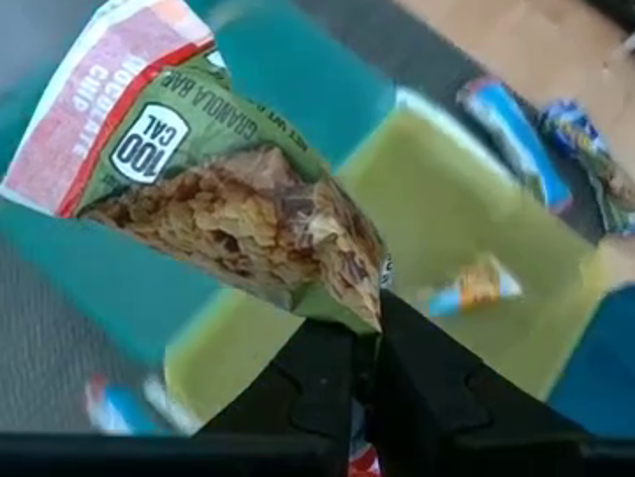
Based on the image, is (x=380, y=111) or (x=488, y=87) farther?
(x=488, y=87)

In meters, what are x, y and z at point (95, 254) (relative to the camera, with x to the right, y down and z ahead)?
(-0.149, 0.011, 0.374)

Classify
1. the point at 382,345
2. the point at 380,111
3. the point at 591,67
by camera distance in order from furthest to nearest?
the point at 591,67 > the point at 380,111 > the point at 382,345

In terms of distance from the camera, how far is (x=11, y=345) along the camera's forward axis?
344 millimetres

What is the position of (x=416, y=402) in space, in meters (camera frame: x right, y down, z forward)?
(0.011, 0.019, 0.067)

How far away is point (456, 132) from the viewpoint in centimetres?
42.3

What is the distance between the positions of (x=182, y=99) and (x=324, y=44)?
36.4cm

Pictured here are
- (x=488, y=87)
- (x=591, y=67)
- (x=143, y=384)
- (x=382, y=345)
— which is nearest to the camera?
(x=382, y=345)

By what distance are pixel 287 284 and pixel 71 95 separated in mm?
46

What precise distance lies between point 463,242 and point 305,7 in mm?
250

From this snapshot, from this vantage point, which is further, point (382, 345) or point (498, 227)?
point (498, 227)

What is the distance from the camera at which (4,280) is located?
14.02 inches

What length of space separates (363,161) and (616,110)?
1.031ft

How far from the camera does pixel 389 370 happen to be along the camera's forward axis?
7.8 cm

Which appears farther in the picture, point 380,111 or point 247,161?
point 380,111

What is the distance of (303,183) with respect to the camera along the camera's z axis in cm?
9.2

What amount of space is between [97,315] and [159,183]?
0.989 feet

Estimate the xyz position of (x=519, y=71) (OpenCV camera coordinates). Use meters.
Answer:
(0.192, -0.160, 0.551)

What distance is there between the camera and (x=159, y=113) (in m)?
0.089

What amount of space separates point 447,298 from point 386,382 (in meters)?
0.347

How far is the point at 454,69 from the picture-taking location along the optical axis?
526 mm

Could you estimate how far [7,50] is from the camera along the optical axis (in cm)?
124.0

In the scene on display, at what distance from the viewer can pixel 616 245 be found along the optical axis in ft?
1.636
